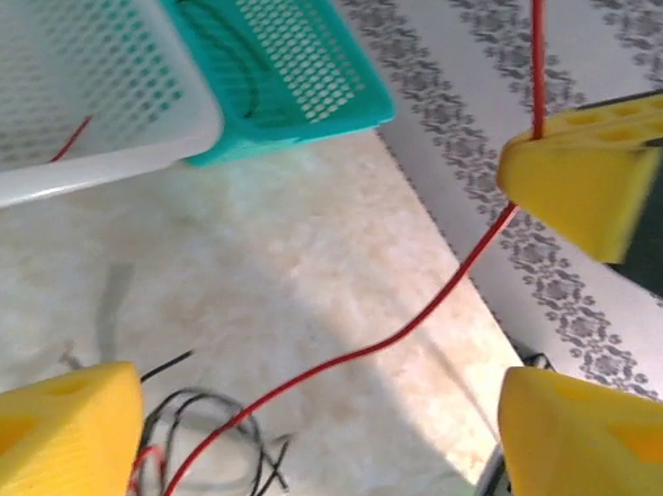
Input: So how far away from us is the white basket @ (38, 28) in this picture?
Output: 413 mm
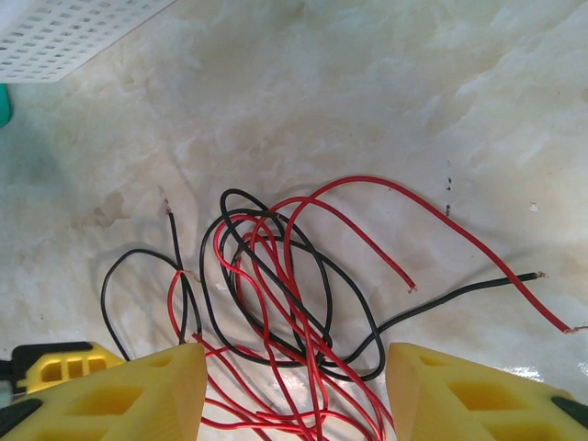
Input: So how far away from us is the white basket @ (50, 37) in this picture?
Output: 243 mm
